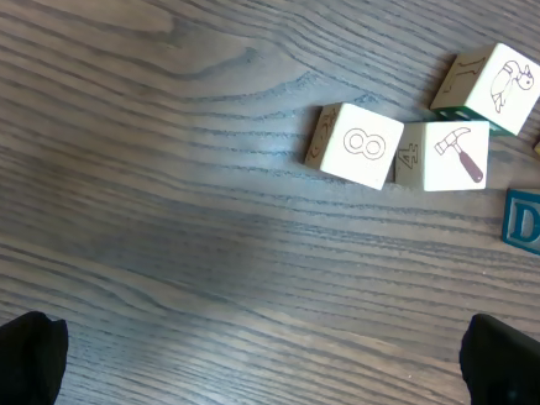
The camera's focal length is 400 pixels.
After flipping this image so left swaps with right, is the hammer cube at column 441, row 152 on the left or right?
A: right
B: left
B
If you push the hammer cube at column 441, row 152 sideways from its right side, as seen from the camera, does it move away from the gripper or toward the gripper?
A: away from the gripper
B: toward the gripper
B
To tow the bird cube at column 494, row 82 closer to the centre of the photo, which side of it should the rope be tied to, right or left?
A: left
B: right
A
